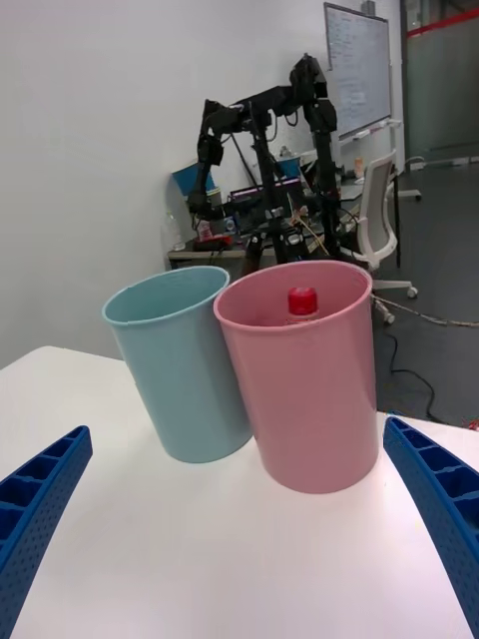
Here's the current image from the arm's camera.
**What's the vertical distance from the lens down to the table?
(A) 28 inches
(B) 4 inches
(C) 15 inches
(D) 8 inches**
C

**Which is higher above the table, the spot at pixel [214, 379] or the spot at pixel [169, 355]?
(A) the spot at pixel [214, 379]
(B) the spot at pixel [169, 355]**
B

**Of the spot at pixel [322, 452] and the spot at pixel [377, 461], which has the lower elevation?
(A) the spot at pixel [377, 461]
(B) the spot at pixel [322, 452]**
A

